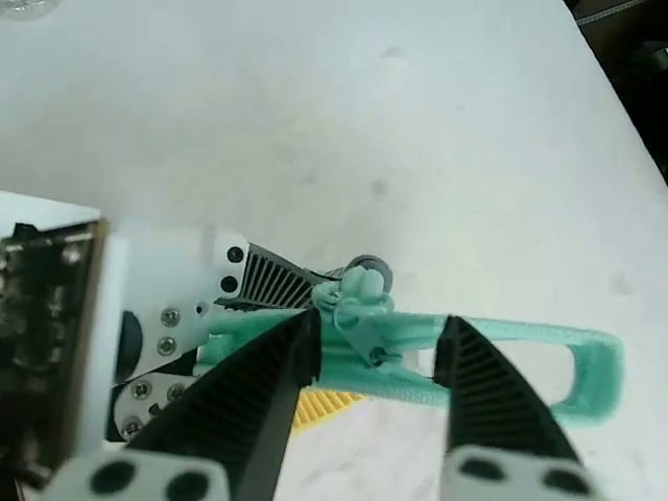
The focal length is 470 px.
estimated depth of the spot at pixel (605, 114) (m)	0.424
estimated depth of the spot at pixel (265, 398) (m)	0.098
estimated depth of the spot at pixel (629, 228) (m)	0.410
